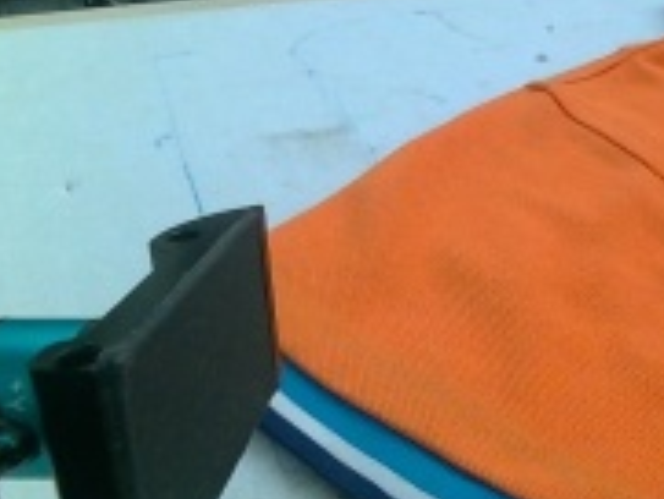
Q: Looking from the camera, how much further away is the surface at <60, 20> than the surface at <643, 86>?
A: It's 7.8 centimetres farther away.
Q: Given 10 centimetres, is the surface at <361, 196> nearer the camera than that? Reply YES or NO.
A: NO
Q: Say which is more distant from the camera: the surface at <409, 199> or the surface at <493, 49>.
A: The surface at <493, 49>.
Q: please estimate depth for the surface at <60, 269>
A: Around 22.1 centimetres.
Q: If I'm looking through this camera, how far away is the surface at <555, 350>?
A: Looks like 17.8 centimetres.
